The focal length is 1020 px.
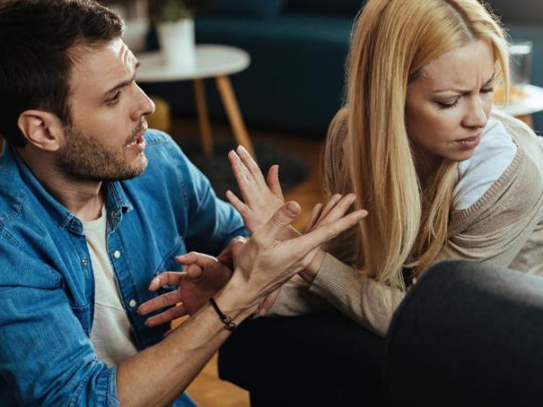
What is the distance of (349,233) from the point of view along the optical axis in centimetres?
166

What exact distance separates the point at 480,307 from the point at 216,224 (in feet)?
3.24

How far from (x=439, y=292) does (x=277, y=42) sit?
158 inches

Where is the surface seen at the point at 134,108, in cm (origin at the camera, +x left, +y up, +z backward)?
(20, 14, -148)

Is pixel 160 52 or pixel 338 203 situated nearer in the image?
pixel 338 203

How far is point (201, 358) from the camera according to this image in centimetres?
141

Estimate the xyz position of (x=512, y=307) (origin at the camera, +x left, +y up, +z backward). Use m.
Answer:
(-0.19, -0.08, -0.82)

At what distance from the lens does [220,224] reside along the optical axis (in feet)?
5.86

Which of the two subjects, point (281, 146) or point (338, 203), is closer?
point (338, 203)

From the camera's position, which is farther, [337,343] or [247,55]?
[247,55]

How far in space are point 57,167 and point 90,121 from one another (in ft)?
0.29

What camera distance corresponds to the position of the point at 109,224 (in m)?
1.57

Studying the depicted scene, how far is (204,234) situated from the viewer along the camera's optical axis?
177cm

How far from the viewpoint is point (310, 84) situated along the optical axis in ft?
15.3

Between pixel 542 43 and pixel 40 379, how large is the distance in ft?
10.8

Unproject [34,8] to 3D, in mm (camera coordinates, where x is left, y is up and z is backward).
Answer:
(331, 273, -1431)

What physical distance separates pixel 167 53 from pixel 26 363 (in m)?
3.03

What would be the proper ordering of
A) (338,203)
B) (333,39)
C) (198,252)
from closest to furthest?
(338,203) < (198,252) < (333,39)

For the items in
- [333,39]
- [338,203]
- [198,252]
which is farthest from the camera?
[333,39]

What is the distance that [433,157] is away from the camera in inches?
60.8

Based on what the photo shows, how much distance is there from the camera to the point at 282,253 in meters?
1.37

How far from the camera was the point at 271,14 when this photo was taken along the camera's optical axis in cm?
523

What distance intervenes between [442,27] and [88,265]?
616 millimetres
